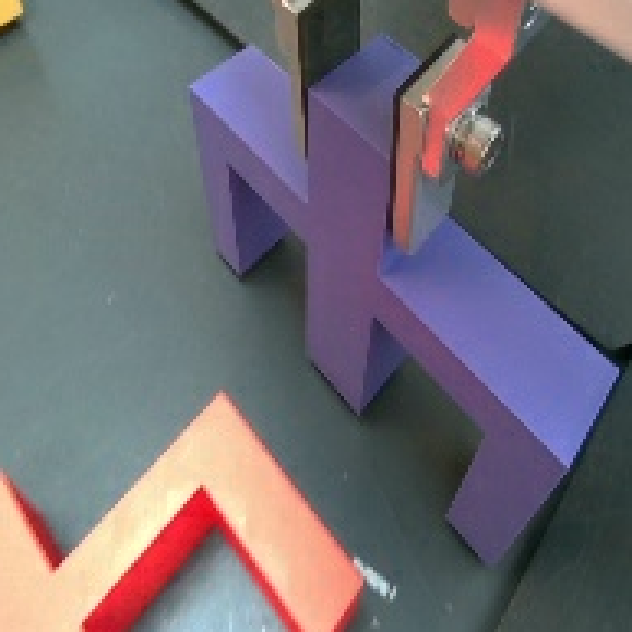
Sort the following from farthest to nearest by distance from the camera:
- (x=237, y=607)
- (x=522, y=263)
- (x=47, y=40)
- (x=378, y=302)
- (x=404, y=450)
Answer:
1. (x=47, y=40)
2. (x=522, y=263)
3. (x=404, y=450)
4. (x=237, y=607)
5. (x=378, y=302)

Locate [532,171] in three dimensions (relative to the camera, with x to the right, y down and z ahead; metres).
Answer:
(0.098, -0.049, 0.225)

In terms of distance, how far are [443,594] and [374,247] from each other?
0.100 metres

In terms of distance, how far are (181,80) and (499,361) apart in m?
0.233

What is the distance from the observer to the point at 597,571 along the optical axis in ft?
0.531

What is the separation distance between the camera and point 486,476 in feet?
0.515

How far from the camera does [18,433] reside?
20.5 cm

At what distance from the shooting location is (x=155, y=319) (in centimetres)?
22.8

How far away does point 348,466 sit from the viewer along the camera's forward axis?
7.94 inches

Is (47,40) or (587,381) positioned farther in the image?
(47,40)

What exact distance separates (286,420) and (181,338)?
5.4 cm

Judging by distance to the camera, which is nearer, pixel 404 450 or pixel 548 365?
pixel 548 365

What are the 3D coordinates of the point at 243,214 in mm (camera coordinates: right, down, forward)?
(-30, -33, 218)

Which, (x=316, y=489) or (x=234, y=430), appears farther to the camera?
(x=316, y=489)

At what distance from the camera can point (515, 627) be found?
0.165 m

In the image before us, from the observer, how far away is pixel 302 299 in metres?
0.235

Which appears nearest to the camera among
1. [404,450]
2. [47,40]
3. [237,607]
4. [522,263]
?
[237,607]

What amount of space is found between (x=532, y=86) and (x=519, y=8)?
0.141 meters

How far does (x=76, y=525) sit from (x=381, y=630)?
0.368 feet

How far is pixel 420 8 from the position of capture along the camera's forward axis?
0.799 ft

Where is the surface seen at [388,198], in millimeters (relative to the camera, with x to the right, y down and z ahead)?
(19, -23, 133)

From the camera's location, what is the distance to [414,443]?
8.11 inches

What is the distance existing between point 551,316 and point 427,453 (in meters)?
0.075
